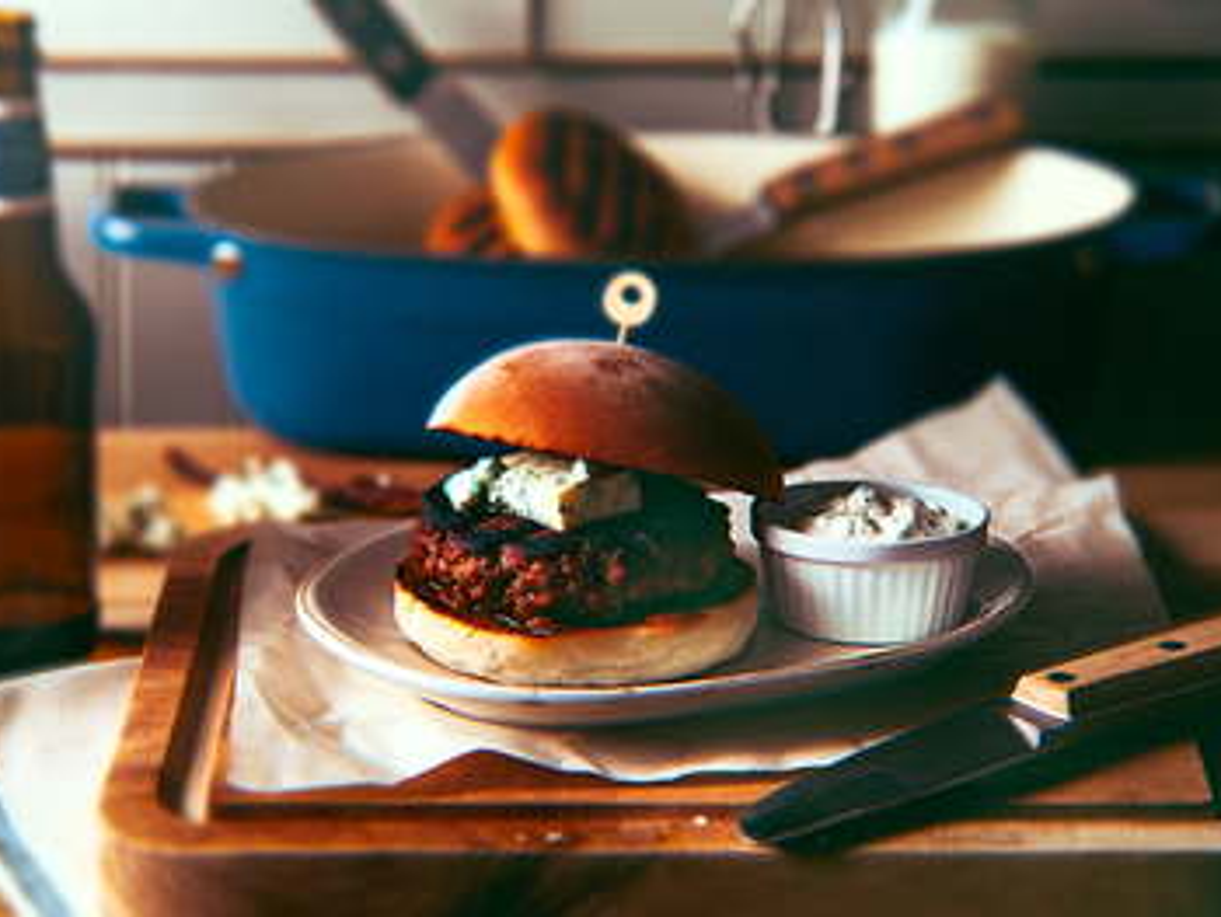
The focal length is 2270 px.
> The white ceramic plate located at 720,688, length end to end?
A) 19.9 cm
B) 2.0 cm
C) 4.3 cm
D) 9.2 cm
A
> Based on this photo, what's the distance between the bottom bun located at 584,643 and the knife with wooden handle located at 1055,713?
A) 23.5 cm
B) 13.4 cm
B
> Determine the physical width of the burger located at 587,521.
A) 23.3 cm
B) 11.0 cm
B
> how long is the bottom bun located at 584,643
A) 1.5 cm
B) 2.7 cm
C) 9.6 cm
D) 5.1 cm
C
